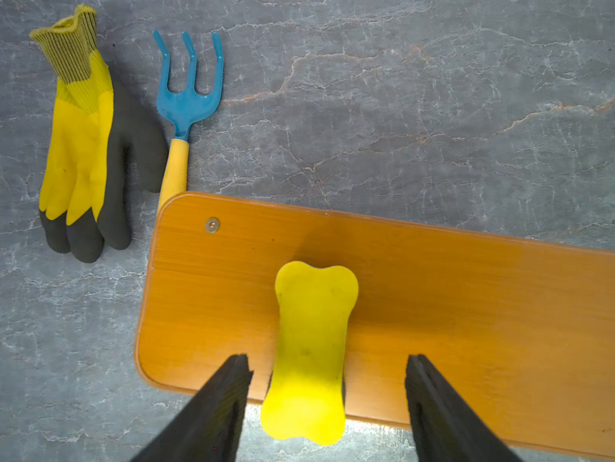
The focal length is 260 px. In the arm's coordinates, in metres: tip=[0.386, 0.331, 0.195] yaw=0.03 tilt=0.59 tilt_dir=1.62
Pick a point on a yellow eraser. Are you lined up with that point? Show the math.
Yellow eraser: pixel (303, 411)
Going straight down, the gripper lands at: (326, 353)
Offset right in the picture ≈ -0.010 m
Offset up in the picture ≈ -0.023 m
Picture right, in the arm's axes = (cos(yaw), sin(yaw)) = (cos(0.03), sin(0.03)) = (1.000, 0.030)
Picture up, in the arm's axes = (-sin(yaw), cos(yaw)) = (-0.030, 1.000)
Move = offset right × picture right + offset up × picture up = -0.010 × (1.000, 0.030) + (-0.023) × (-0.030, 1.000) = (-0.009, -0.023) m
Target = tip + move = (0.386, 0.331) + (-0.009, -0.023) = (0.377, 0.308) m
Distance to move = √((-0.009)² + (-0.023)²) = 0.025 m
Lined up (within 0.02 m)? 0.025 ≥ 0.02, so no
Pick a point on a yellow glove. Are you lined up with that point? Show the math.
Yellow glove: pixel (103, 124)
Going straight down, the gripper lands at: (326, 353)
Offset right in the picture ≈ -0.229 m
Offset up in the picture ≈ 0.164 m
Picture right, in the arm's axes = (cos(yaw), sin(yaw)) = (cos(0.03), sin(0.03)) = (1.000, 0.030)
Picture up, in the arm's axes = (-sin(yaw), cos(yaw)) = (-0.030, 1.000)
Move = offset right × picture right + offset up × picture up = -0.229 × (1.000, 0.030) + 0.164 × (-0.030, 1.000) = (-0.234, 0.157) m
Target = tip + move = (0.386, 0.331) + (-0.234, 0.157) = (0.152, 0.488) m
Distance to move = √((-0.234)² + 0.157²) = 0.282 m
Lined up (within 0.02 m)? 0.282 ≥ 0.02, so no
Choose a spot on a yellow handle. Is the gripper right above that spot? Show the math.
Yellow handle: pixel (175, 174)
Going straight down, the gripper lands at: (326, 353)
Offset right in the picture ≈ -0.161 m
Offset up in the picture ≈ 0.121 m
Picture right, in the arm's axes = (cos(yaw), sin(yaw)) = (cos(0.03), sin(0.03)) = (1.000, 0.030)
Picture up, in the arm's axes = (-sin(yaw), cos(yaw)) = (-0.030, 1.000)
Move = offset right × picture right + offset up × picture up = -0.161 × (1.000, 0.030) + 0.121 × (-0.030, 1.000) = (-0.165, 0.116) m
Target = tip + move = (0.386, 0.331) + (-0.165, 0.116) = (0.221, 0.447) m
Distance to move = √((-0.165)² + 0.116²) = 0.202 m
Lined up (within 0.02 m)? 0.202 ≥ 0.02, so no
